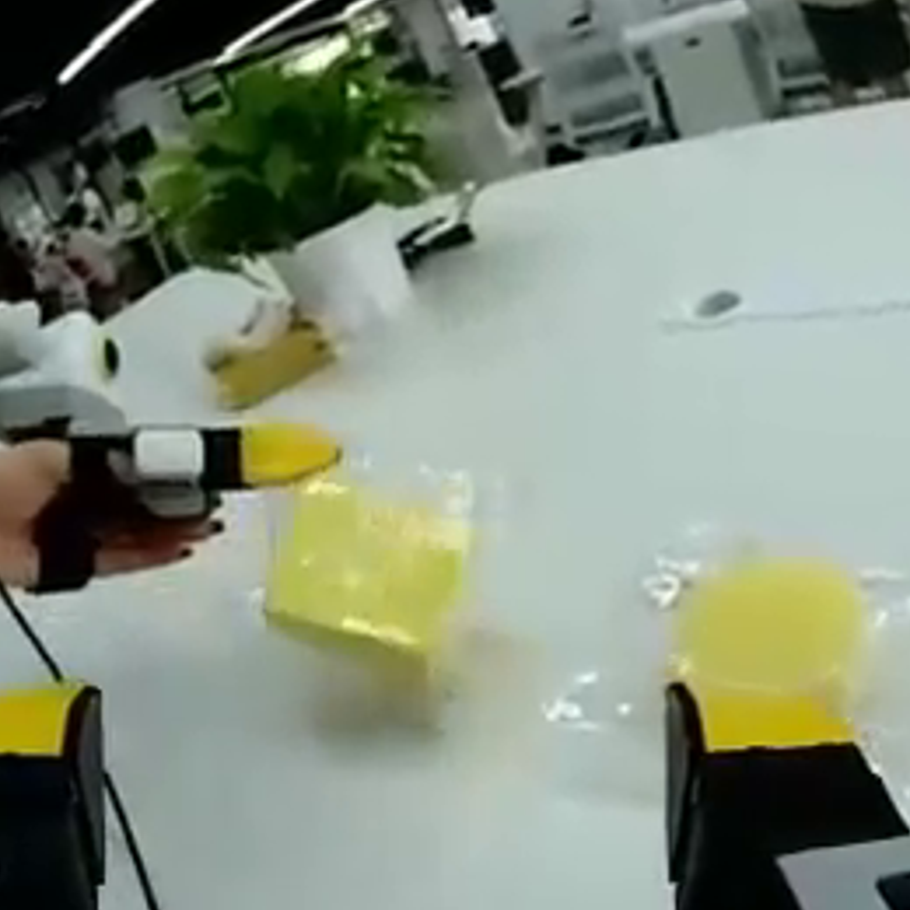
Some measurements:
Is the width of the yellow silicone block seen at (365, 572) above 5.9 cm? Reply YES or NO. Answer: YES
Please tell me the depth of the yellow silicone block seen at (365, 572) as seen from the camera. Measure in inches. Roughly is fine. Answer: 13 in
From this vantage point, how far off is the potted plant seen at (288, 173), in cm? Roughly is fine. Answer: 72 cm
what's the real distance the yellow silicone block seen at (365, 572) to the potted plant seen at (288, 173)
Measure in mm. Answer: 487 mm
